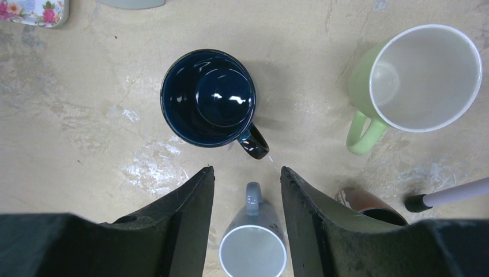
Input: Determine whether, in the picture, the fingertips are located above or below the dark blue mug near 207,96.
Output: The fingertips appear below the dark blue mug near 207,96 in the picture.
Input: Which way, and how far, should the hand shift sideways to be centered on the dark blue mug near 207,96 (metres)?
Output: It comes to 0.049 m to the left.
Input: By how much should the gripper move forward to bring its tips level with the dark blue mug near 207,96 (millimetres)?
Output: About 170 mm.
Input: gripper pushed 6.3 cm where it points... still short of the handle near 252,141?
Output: yep
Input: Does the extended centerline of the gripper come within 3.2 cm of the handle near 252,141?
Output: nope
